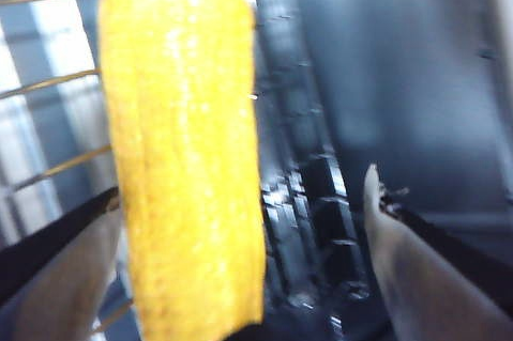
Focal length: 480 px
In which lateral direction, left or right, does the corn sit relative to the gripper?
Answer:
left
